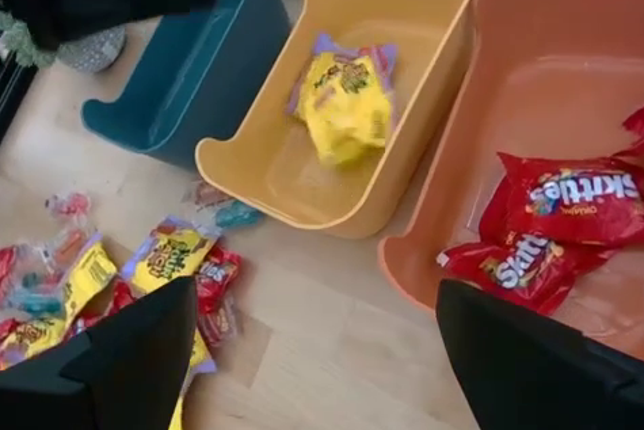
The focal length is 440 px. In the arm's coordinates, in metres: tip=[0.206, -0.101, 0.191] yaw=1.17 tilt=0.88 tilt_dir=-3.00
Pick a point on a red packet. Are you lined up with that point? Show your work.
Red packet: pixel (579, 201)
Going straight down, the gripper lands at: (469, 344)
Offset right in the image ≈ 0.071 m
Offset up in the image ≈ 0.073 m
Image right, in the arm's axes = (cos(yaw), sin(yaw)) = (cos(1.17), sin(1.17)) = (0.390, 0.921)
Image up, in the arm's axes = (-sin(yaw), cos(yaw)) = (-0.921, 0.390)
Move = offset right * image right + offset up * image up = 0.071 * (0.390, 0.921) + 0.073 * (-0.921, 0.390) = (-0.040, 0.094) m
New position = tip + move = (0.206, -0.101) + (-0.040, 0.094) = (0.166, -0.007) m
Distance to move = sqrt((-0.040)^2 + 0.094^2) = 0.102 m
Lined up (within 0.02 m)? 0.102 >= 0.02, so no
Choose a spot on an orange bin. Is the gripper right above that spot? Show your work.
Orange bin: pixel (585, 49)
Going straight down, the gripper lands at: (469, 344)
Offset right in the image ≈ 0.095 m
Offset up in the image ≈ 0.175 m
Image right, in the arm's axes = (cos(yaw), sin(yaw)) = (cos(1.17), sin(1.17)) = (0.390, 0.921)
Image up, in the arm's axes = (-sin(yaw), cos(yaw)) = (-0.921, 0.390)
Move = offset right * image right + offset up * image up = 0.095 * (0.390, 0.921) + 0.175 * (-0.921, 0.390) = (-0.124, 0.156) m
New position = tip + move = (0.206, -0.101) + (-0.124, 0.156) = (0.082, 0.055) m
Distance to move = sqrt((-0.124)^2 + 0.156^2) = 0.199 m
Lined up (within 0.02 m)? 0.199 >= 0.02, so no
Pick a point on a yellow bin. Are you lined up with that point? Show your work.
Yellow bin: pixel (372, 7)
Going straight down, the gripper lands at: (469, 344)
Offset right in the image ≈ -0.034 m
Offset up in the image ≈ 0.264 m
Image right, in the arm's axes = (cos(yaw), sin(yaw)) = (cos(1.17), sin(1.17)) = (0.390, 0.921)
Image up, in the arm's axes = (-sin(yaw), cos(yaw)) = (-0.921, 0.390)
Move = offset right * image right + offset up * image up = -0.034 * (0.390, 0.921) + 0.264 * (-0.921, 0.390) = (-0.256, 0.072) m
New position = tip + move = (0.206, -0.101) + (-0.256, 0.072) = (-0.050, -0.029) m
Distance to move = sqrt((-0.256)^2 + 0.072^2) = 0.266 m
Lined up (within 0.02 m)? 0.266 >= 0.02, so no
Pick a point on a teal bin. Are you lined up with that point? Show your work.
Teal bin: pixel (163, 99)
Going straight down, the gripper lands at: (469, 344)
Offset right in the image ≈ -0.271 m
Offset up in the image ≈ 0.263 m
Image right, in the arm's axes = (cos(yaw), sin(yaw)) = (cos(1.17), sin(1.17)) = (0.390, 0.921)
Image up, in the arm's axes = (-sin(yaw), cos(yaw)) = (-0.921, 0.390)
Move = offset right * image right + offset up * image up = -0.271 * (0.390, 0.921) + 0.263 * (-0.921, 0.390) = (-0.348, -0.147) m
New position = tip + move = (0.206, -0.101) + (-0.348, -0.147) = (-0.142, -0.248) m
Distance to move = sqrt((-0.348)^2 + (-0.147)^2) = 0.378 m
Lined up (within 0.02 m)? 0.378 >= 0.02, so no
